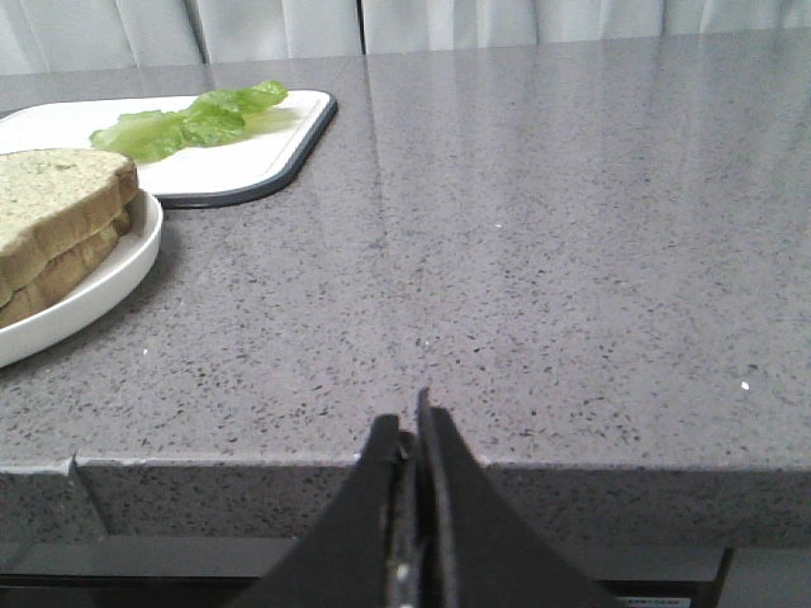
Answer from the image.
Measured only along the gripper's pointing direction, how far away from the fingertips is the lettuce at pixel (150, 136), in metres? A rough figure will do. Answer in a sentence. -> Ignoring sideways offset, the lettuce at pixel (150, 136) is ahead of the fingertips along the gripper's pointing direction by 0.35 m.
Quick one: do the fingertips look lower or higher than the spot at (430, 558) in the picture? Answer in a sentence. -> In the picture, the fingertips appear higher than the spot at (430, 558).
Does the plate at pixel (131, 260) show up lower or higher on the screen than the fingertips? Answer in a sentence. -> The plate at pixel (131, 260) is higher in the frame.
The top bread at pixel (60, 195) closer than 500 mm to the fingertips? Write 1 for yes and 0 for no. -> 1
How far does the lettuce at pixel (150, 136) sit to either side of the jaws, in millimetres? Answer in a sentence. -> I need to move sideways to line up with the lettuce at pixel (150, 136), and the move is 183 mm to the left.
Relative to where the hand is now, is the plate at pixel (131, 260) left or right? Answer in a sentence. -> Measured against the claw, the plate at pixel (131, 260) lies left.
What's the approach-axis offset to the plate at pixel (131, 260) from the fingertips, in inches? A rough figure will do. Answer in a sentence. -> To be level with the plate at pixel (131, 260), the gripper must still advance 7 in.
